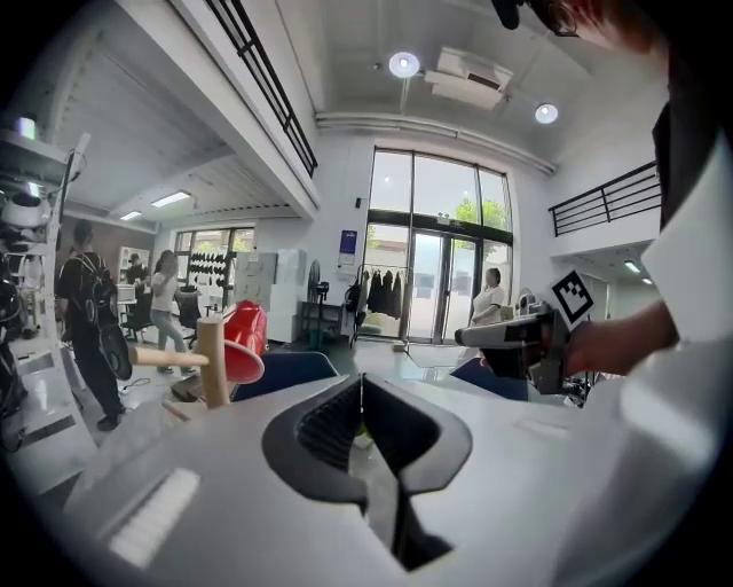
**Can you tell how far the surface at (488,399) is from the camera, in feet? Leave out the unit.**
1.6

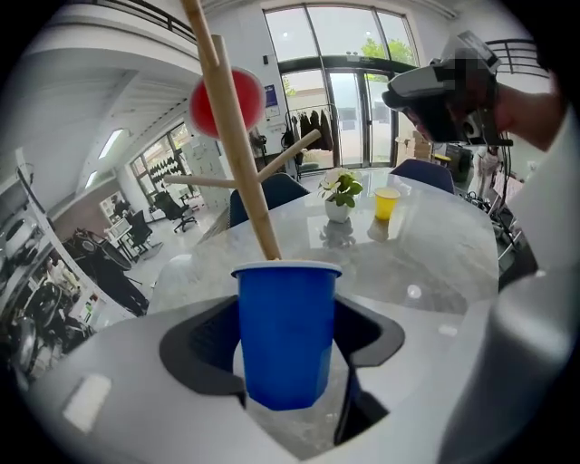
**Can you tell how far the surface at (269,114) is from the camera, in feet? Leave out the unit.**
7.7

